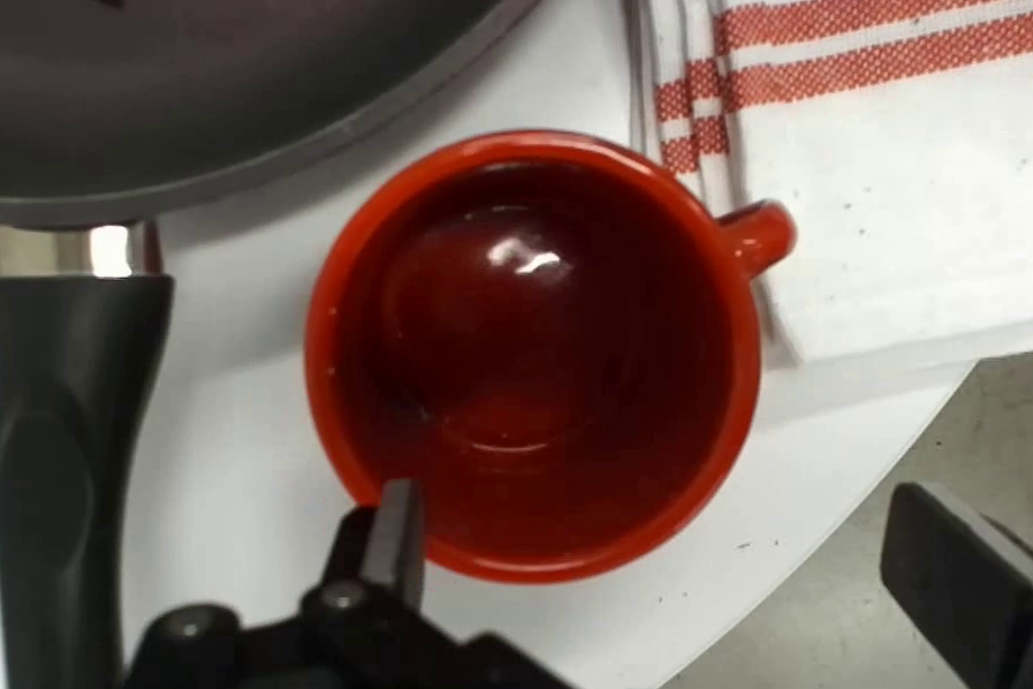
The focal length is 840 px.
Input: If I'm looking through this camera, how far away is the cup? I need it in centimeters. Digits only.
Output: 24.1
Input: Set the gripper width for the cup: how wide is it? I need it in centimeters. Digits only.
Output: 9.0
Input: Tell me which of the black frying pan and the handle seen at (760,234) is more distant from the lens.
Output: black frying pan
